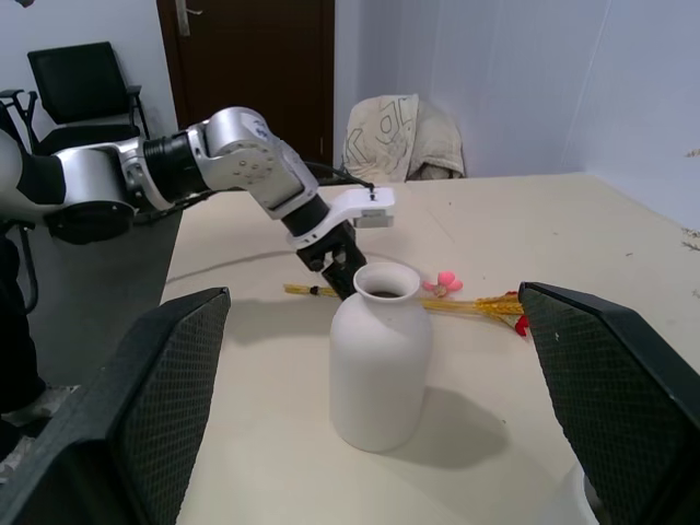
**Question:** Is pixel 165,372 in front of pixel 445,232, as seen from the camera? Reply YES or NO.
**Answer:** YES

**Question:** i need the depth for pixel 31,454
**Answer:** 53 millimeters

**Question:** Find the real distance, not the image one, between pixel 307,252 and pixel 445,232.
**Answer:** 274 millimeters

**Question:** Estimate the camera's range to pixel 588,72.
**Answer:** 831 millimeters

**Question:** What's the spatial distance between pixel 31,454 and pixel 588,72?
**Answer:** 1010 millimeters

